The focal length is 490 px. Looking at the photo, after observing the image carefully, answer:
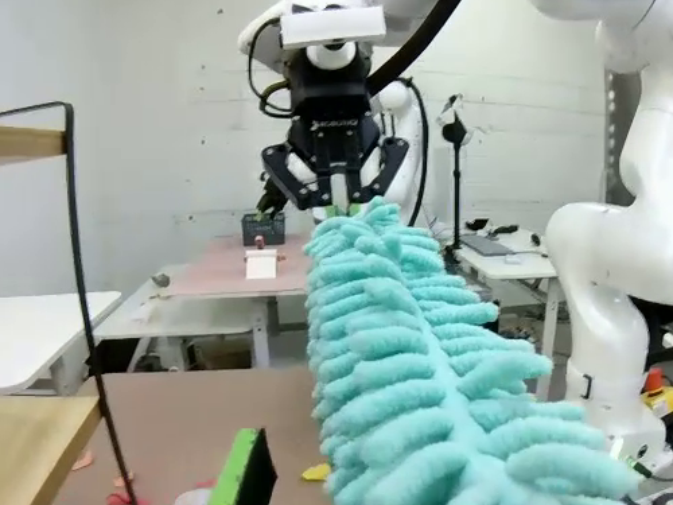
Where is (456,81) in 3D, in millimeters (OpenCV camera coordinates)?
(848, -1234, 3280)

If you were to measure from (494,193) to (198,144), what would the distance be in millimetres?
2130

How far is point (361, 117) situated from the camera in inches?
16.65

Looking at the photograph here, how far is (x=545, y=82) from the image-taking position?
3392 millimetres

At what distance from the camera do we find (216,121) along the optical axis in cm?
312.7

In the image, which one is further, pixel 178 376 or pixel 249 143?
pixel 249 143

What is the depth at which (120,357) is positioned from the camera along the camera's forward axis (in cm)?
212.2

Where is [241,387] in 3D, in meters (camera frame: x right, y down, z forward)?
(-0.137, 0.191, 0.671)

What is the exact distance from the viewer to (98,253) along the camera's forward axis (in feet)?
9.518

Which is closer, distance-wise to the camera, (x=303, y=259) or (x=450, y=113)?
(x=303, y=259)

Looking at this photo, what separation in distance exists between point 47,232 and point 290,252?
1302mm

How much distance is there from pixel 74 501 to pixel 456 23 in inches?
141.19

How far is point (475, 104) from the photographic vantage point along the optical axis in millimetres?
3332

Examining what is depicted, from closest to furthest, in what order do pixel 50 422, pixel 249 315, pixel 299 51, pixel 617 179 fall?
pixel 50 422, pixel 299 51, pixel 249 315, pixel 617 179

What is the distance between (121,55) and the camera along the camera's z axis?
2939 mm

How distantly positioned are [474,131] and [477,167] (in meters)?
0.267

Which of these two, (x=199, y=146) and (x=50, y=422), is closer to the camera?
(x=50, y=422)

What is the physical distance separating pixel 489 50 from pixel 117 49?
2637 mm

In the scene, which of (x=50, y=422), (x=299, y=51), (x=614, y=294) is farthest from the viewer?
(x=614, y=294)

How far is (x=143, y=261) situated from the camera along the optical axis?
3.163 metres

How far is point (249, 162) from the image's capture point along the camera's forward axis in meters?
3.200

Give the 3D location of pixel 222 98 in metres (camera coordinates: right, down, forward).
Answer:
(-0.766, -1.034, 3.115)

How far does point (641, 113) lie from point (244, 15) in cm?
307.4
